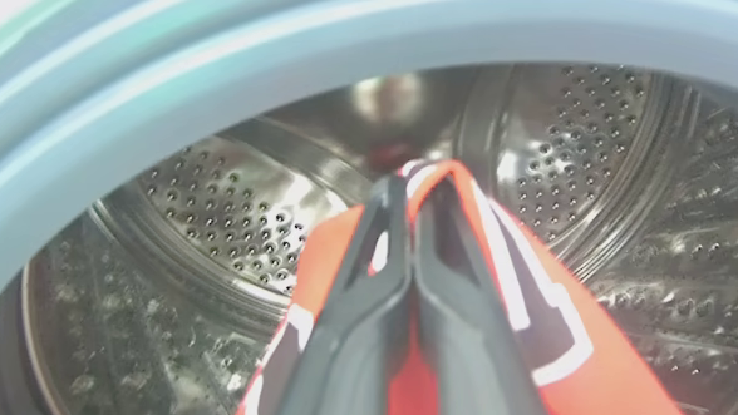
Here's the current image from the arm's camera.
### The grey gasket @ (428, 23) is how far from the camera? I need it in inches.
4.1 in

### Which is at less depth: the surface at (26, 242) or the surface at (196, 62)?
The surface at (196, 62)

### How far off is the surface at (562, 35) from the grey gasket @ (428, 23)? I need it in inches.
1.0 in

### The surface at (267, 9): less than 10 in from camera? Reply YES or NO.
YES

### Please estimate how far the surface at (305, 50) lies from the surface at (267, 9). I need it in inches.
0.4 in

